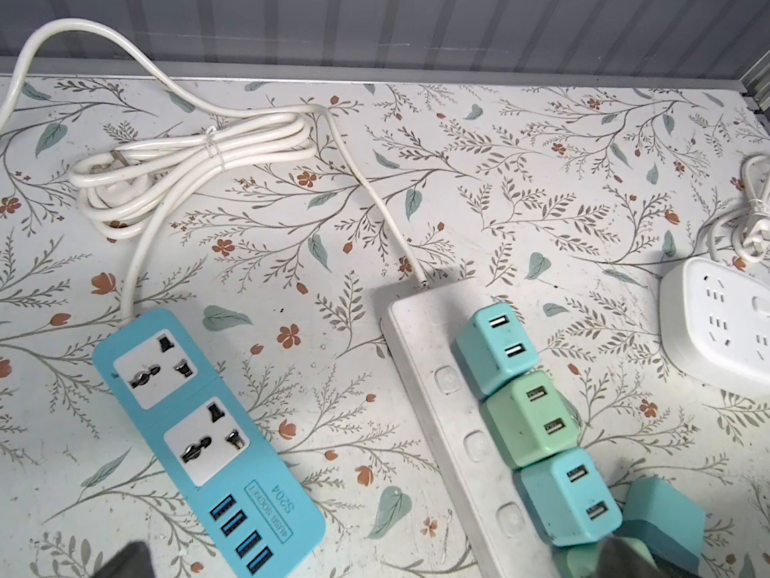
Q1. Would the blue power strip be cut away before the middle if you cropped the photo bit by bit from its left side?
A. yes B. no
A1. A

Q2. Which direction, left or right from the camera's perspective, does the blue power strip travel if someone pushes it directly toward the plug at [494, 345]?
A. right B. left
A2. A

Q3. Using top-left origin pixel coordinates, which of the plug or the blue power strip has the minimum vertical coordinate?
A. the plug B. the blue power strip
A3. A

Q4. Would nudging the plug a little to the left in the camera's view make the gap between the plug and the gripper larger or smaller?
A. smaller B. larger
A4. A

